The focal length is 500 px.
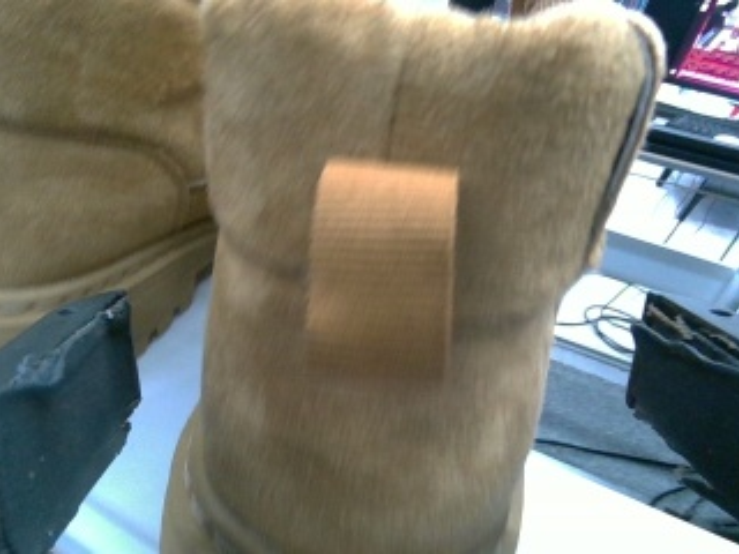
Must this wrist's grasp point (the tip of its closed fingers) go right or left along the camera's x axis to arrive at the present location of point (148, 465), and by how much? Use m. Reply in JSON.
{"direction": "left", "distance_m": 0.072}

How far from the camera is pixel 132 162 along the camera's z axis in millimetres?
150

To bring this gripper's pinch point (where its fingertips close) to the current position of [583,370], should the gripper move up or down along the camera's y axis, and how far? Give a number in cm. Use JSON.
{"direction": "down", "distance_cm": 28.9}

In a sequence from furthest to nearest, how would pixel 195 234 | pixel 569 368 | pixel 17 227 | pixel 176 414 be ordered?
pixel 569 368 > pixel 195 234 > pixel 176 414 > pixel 17 227

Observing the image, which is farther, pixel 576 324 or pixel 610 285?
pixel 610 285

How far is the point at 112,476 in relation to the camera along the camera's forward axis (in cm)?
14.8

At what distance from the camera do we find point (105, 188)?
146 mm

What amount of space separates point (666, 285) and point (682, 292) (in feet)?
0.157

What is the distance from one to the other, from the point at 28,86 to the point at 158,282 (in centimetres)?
8.4

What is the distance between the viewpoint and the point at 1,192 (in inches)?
5.05

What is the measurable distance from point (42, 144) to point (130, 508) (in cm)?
10.6

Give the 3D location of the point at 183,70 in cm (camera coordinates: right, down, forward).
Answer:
(-5.6, -6.3, 14.8)

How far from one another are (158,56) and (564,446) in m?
1.457

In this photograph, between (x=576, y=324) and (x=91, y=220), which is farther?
(x=576, y=324)

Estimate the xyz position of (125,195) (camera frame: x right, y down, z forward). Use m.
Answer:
(-0.077, -0.026, 0.153)

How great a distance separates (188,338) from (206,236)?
0.044 metres

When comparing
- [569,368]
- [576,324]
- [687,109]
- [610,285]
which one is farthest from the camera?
[610,285]

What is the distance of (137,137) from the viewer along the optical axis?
0.479ft

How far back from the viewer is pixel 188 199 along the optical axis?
0.594 feet

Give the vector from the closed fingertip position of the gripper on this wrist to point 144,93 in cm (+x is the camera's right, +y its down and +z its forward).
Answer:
(-6.6, -6.2, 2.7)

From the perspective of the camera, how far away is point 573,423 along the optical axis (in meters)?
1.436

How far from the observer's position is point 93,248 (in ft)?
0.498

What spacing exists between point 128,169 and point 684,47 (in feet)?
5.135

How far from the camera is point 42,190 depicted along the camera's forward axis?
0.133 metres

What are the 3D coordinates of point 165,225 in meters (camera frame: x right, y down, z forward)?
(-0.074, -0.019, 0.177)

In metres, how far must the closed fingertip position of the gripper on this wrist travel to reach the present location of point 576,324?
1.832

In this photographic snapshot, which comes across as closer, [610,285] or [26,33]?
[26,33]
